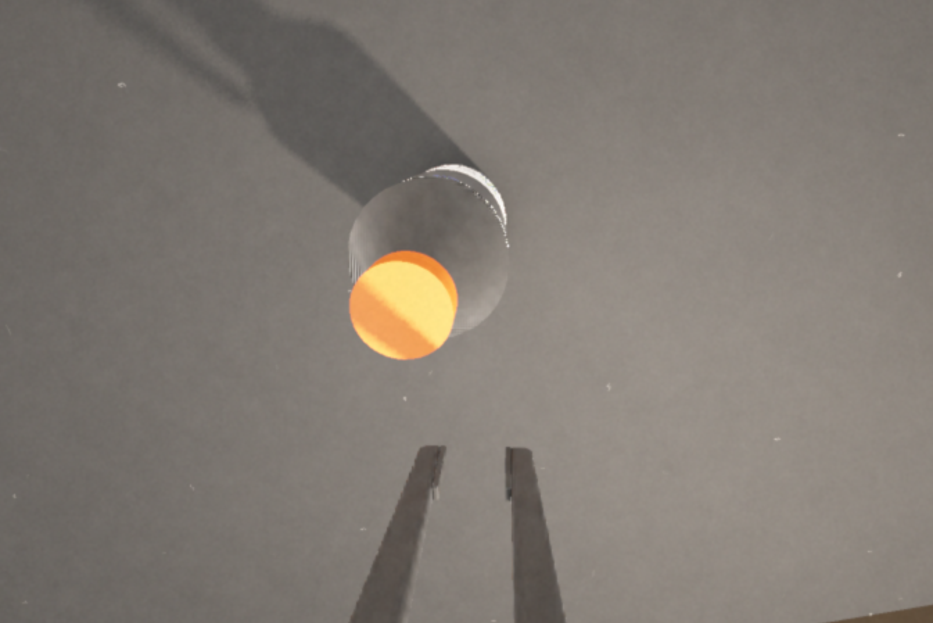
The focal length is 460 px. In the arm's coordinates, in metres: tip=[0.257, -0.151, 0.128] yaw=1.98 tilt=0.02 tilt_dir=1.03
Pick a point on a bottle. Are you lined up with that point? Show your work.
Bottle: at (413, 283)
Where the gripper would land: (488, 276)
Gap right in the picture ≈ -0.017 m
Gap up in the picture ≈ 0.049 m
Picture right, in the arm's axes = (cos(yaw), sin(yaw)) = (cos(1.98), sin(1.98)) = (-0.398, 0.917)
Picture up, in the arm's axes = (-sin(yaw), cos(yaw)) = (-0.917, -0.398)
Move = gap right × picture right + gap up × picture up = -0.017 × (-0.398, 0.917) + 0.049 × (-0.917, -0.398) = (-0.038, -0.035) m
Goal = tip + move = (0.257, -0.151) + (-0.038, -0.035) = (0.219, -0.186) m
Distance to move = √((-0.038)² + (-0.035)²) = 0.052 m
Lined up (within 0.02 m)? 0.052 ≥ 0.02, so no
